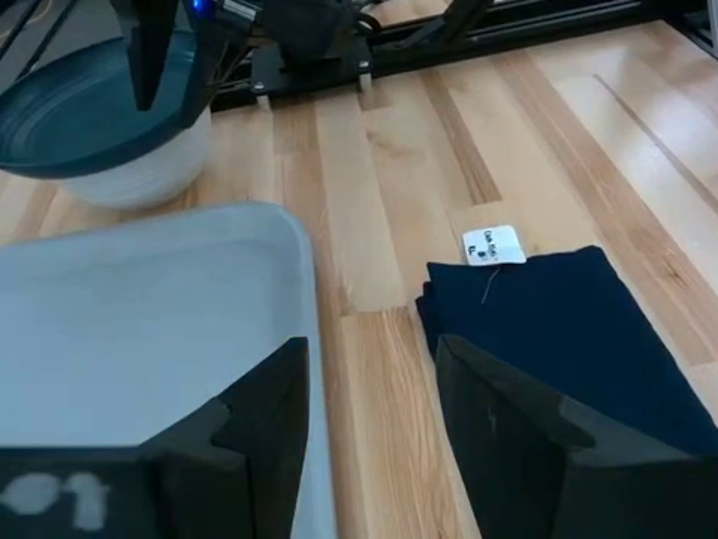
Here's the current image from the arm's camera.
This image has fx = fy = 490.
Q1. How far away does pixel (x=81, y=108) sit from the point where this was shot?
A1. 41.2 cm

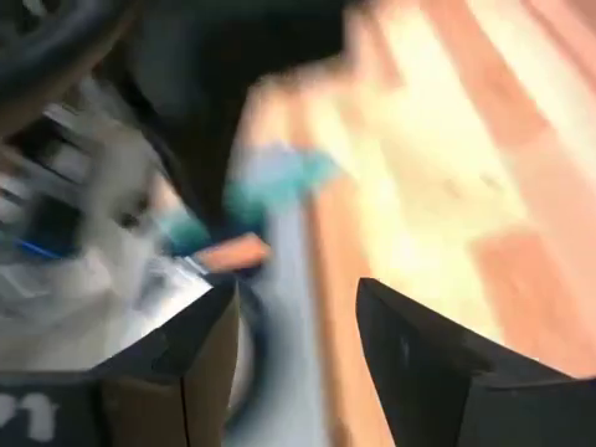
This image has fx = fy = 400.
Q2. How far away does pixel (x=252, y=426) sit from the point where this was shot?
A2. 38.1 cm

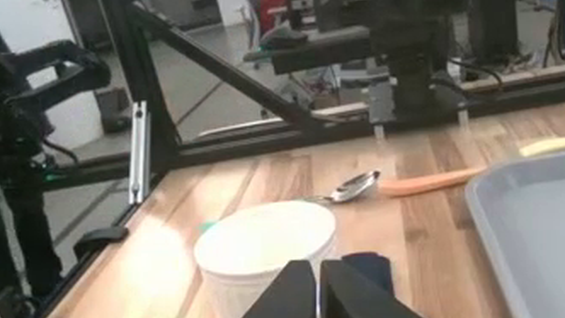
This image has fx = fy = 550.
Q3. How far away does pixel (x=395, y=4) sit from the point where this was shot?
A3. 55.1 cm

